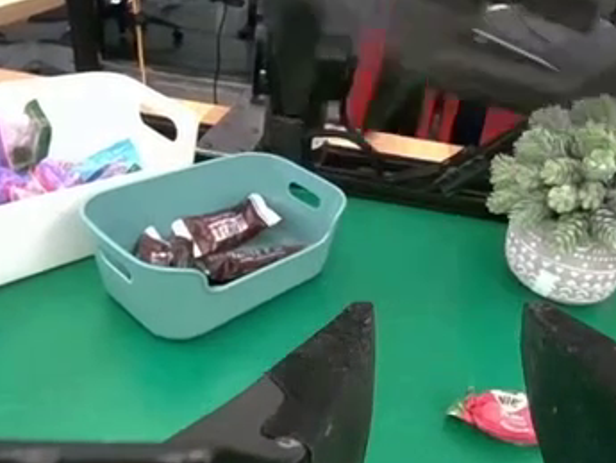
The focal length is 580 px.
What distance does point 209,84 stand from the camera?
119.43 inches

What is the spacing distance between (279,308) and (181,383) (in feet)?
0.278

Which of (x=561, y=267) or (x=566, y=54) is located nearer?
(x=561, y=267)

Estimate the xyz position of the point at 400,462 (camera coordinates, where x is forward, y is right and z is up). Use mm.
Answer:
(287, 47, -116)

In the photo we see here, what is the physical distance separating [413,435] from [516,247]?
178mm

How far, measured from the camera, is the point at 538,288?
40.6 cm

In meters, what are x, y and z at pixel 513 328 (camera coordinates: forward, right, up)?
(0.383, 0.141, -0.066)

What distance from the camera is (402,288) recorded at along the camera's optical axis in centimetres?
41.1

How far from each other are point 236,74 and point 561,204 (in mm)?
3025

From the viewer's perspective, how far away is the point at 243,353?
344 millimetres

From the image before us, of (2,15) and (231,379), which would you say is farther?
(2,15)

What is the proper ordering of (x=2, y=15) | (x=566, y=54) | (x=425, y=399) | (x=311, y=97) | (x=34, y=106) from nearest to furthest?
(x=425, y=399)
(x=34, y=106)
(x=311, y=97)
(x=566, y=54)
(x=2, y=15)

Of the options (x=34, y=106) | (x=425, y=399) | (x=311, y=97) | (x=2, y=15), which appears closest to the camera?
(x=425, y=399)

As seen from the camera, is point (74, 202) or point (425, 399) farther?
point (74, 202)

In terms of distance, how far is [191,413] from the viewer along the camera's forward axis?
305 mm

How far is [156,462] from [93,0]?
6.998ft

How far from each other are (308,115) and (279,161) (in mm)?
89

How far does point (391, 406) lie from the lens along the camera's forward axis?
31.7cm

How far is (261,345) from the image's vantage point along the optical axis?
351 millimetres

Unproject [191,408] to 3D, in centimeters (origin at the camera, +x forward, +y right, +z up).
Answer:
(30.7, -5.9, -9.1)

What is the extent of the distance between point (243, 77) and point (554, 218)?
297.9cm

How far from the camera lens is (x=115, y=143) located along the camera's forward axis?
19.28 inches

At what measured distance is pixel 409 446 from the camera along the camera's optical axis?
29.6cm
